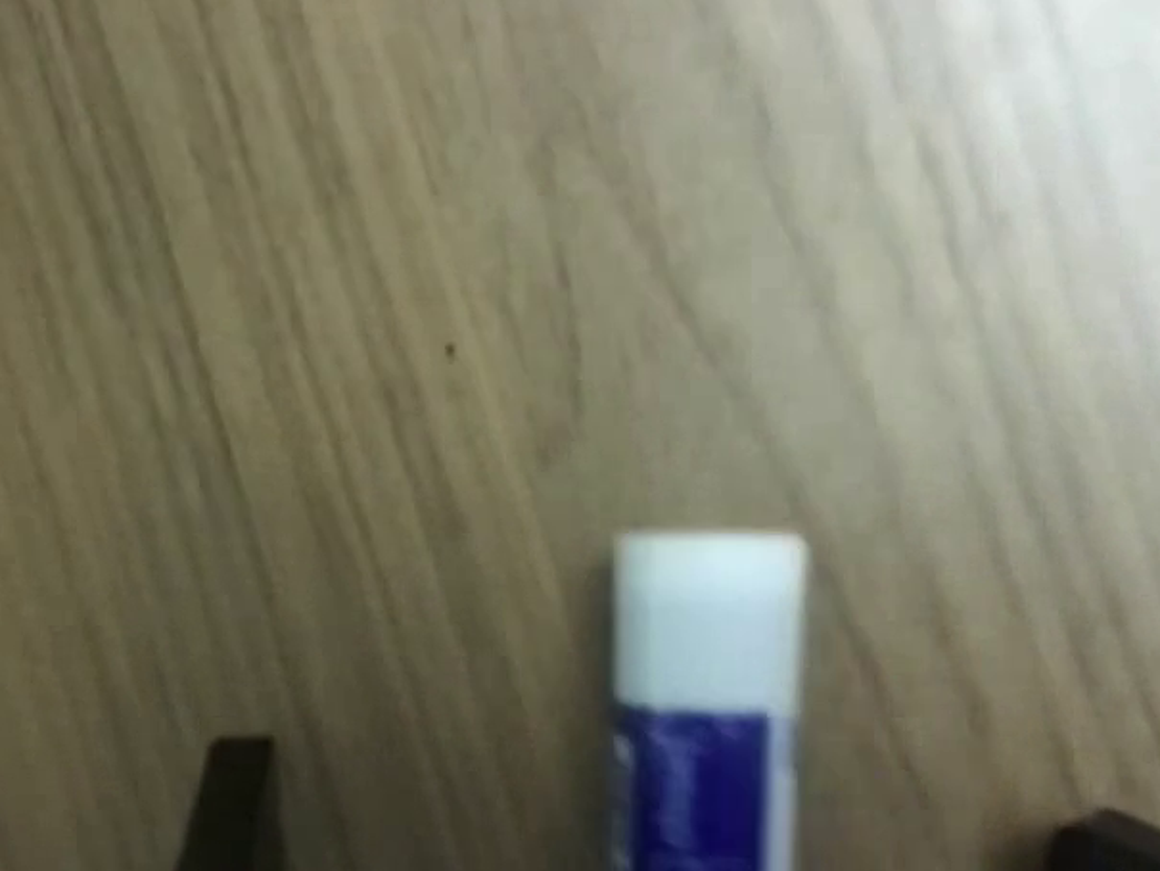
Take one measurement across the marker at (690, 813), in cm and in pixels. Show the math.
Real size ≈ 1.9 cm
Edges: (610, 813), (792, 815)
Size in pixels = sqrt((792 - 610)^2 + (815 - 813)^2) = 182 px
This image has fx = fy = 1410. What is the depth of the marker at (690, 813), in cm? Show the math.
Depth = focal length * real size / size in pixels = 1410 * 1.9 / 182 = 14.7 cm
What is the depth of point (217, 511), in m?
0.17
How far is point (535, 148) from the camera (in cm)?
15.7
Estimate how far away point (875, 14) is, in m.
0.15
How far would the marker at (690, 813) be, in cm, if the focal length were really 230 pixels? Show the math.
Depth = focal length * real size / size in pixels = 230 * 1.9 / 182 = 2.4 cm
